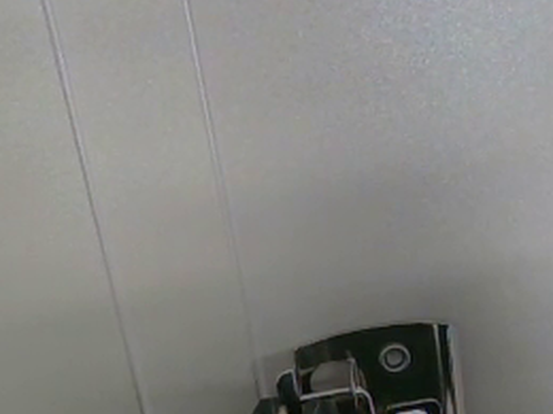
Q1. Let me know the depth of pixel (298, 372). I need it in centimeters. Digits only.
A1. 14.5

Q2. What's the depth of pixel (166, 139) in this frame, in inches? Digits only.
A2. 5.4

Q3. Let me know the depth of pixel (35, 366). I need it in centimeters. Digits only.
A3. 13.9

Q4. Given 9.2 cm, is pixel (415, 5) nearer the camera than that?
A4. Nope.

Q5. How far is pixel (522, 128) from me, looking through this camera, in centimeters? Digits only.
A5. 14.5

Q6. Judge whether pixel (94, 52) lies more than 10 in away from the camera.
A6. Nope.

